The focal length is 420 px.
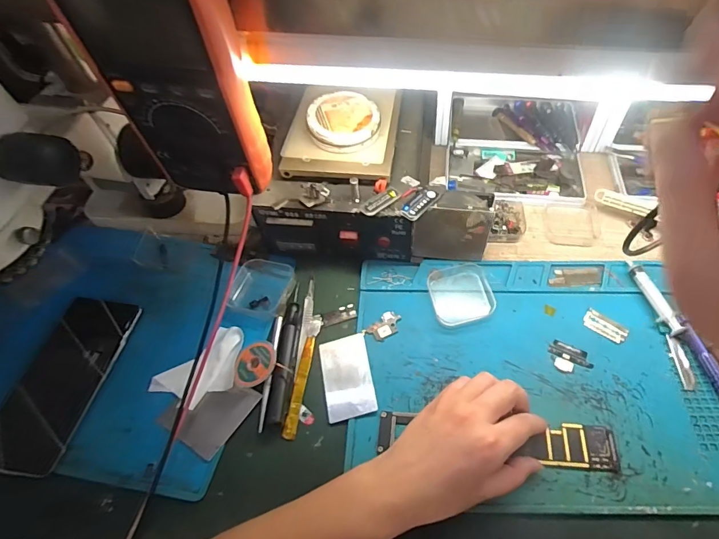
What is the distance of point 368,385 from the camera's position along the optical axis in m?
0.396

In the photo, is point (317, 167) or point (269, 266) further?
point (269, 266)

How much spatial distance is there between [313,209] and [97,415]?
26.4 centimetres

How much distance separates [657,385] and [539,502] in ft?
0.525

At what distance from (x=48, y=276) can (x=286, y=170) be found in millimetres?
272

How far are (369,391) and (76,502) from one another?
0.835ft

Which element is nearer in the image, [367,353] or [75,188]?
[367,353]

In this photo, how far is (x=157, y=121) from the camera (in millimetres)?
308

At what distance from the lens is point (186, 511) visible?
1.173ft

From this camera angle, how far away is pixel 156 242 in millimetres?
497

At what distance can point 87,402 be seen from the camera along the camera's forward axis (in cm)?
41.3

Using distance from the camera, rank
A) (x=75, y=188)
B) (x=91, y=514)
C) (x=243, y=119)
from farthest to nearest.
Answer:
(x=75, y=188) → (x=91, y=514) → (x=243, y=119)

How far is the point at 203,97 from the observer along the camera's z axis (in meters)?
0.285

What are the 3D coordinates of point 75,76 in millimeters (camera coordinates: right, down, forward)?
(-237, -163, 386)

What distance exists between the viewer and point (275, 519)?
30.6cm

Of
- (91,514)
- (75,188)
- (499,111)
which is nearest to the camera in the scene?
(91,514)

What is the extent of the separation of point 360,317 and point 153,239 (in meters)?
0.248

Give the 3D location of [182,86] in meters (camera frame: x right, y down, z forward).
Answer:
(-0.109, -0.114, 0.278)

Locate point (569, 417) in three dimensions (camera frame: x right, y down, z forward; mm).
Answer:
(190, 133, 362)

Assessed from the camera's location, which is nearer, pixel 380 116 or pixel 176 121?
pixel 176 121

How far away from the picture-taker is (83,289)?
1.593 ft

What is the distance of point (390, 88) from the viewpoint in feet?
1.573

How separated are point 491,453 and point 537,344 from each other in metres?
0.146
